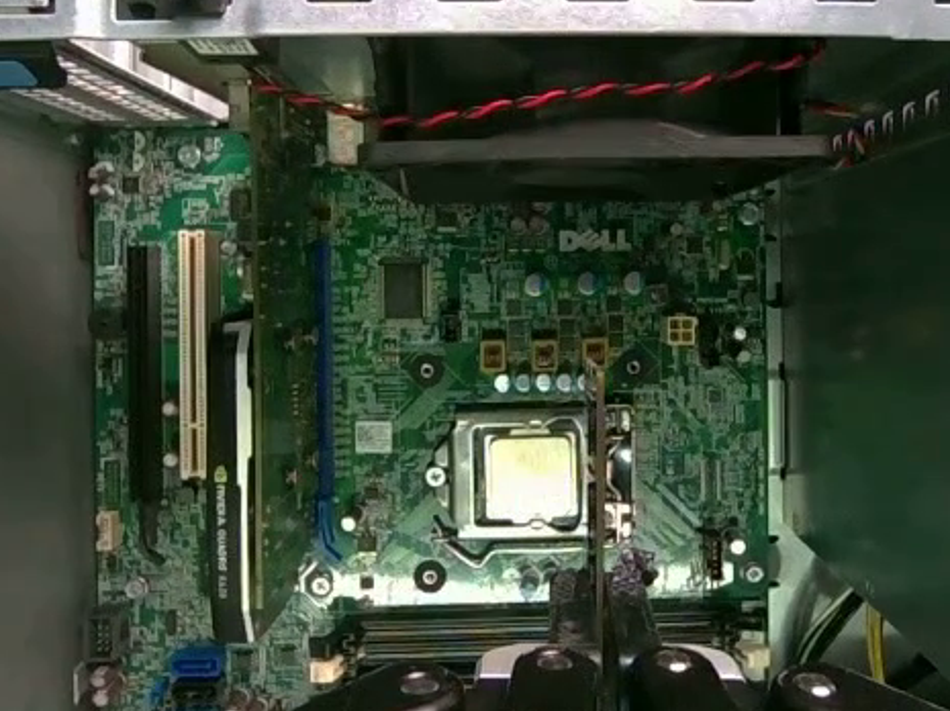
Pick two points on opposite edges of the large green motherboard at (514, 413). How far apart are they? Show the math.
Actual size ≈ 24.2 cm
Edges: (97, 422), (765, 409)
Size in pixels = √((765 - 97)² + (422 - 409)²) = 668 px
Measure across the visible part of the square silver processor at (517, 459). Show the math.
Actual size ≈ 4.6 cm
Edges: (516, 409), (520, 537)
Size in pixels = √((520 - 516)² + (537 - 409)²) = 128 px
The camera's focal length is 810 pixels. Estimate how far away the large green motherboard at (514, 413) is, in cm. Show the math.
Distance = focal length × actual size / size in pixels = 810 × 24.2 / 668 = 29.3 cm
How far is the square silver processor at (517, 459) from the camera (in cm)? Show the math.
Distance = focal length × actual size / size in pixels = 810 × 4.6 / 128 = 29.1 cm
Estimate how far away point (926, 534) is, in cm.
19.8
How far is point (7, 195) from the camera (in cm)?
24.6
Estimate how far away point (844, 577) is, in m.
0.250
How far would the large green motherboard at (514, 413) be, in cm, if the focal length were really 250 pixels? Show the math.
Distance = focal length × actual size / size in pixels = 250 × 24.2 / 668 = 9.1 cm
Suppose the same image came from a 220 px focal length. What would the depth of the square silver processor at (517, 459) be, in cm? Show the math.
Distance = focal length × actual size / size in pixels = 220 × 4.6 / 128 = 7.9 cm
